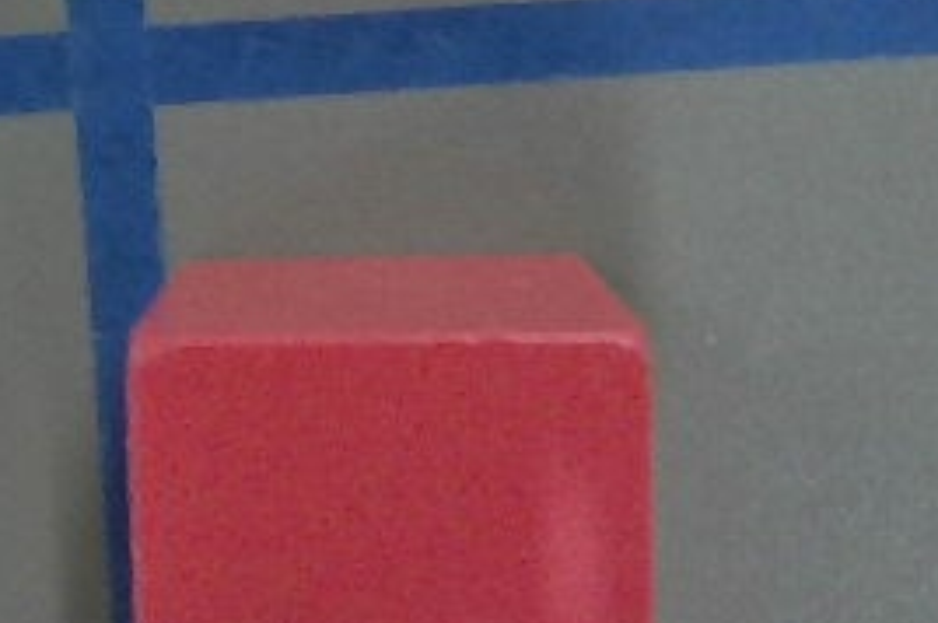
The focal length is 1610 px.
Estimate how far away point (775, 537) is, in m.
0.204
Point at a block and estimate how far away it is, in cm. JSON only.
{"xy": [386, 456], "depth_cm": 15.4}
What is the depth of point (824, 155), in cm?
20.0
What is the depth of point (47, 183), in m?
0.204
